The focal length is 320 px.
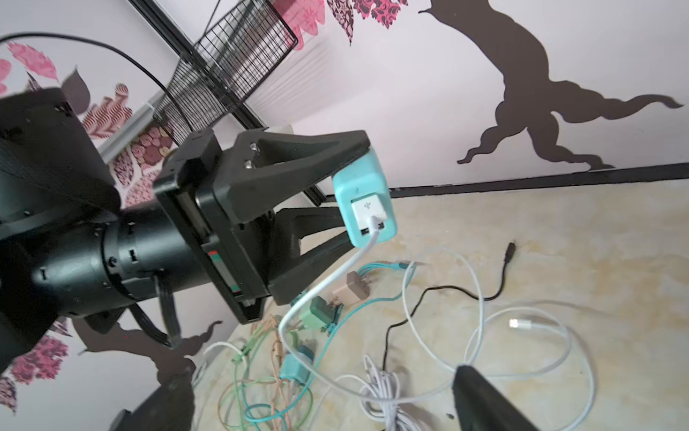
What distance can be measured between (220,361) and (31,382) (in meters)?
0.34

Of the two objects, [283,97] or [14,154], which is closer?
[14,154]

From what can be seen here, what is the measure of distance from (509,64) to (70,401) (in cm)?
94.0

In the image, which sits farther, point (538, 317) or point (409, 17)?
point (409, 17)

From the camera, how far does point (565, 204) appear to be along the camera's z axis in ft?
1.32

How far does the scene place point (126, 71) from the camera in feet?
2.13

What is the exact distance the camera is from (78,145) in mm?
162

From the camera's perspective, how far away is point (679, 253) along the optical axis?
0.30 meters

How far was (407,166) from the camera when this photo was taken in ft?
2.08

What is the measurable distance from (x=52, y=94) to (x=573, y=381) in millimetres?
418

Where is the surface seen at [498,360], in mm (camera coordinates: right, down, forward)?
(153, 136, 335)

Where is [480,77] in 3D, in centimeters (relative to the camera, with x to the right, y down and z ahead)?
(18.0, -17.3, 43.1)

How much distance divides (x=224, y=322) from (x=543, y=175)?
731 millimetres

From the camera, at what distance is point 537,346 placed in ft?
1.06

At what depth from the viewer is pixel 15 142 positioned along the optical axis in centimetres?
13.7

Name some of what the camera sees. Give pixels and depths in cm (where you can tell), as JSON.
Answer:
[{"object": "white cable", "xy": [322, 286]}, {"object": "plug", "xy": [363, 201], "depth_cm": 15.4}]

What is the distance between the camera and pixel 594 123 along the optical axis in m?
0.40

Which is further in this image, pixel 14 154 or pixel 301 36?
pixel 301 36
